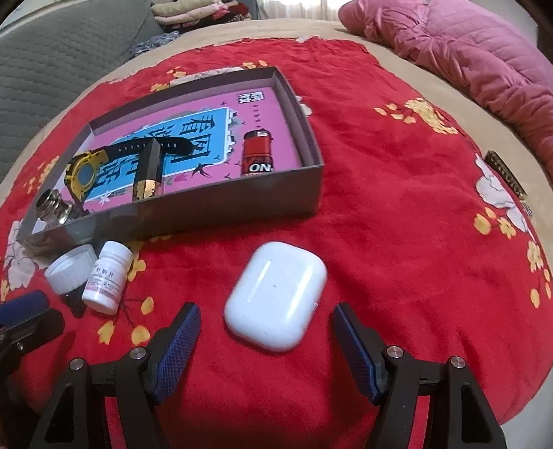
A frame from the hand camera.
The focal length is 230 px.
> I'd like the distance from the camera to the tray at x=213, y=209. (Unit: inches)
5.4
> I'd like the distance from the camera to pixel x=182, y=333. (Unit: inches)
3.4
> I'd like the distance from the camera to pixel x=179, y=321. (Unit: inches)
3.5
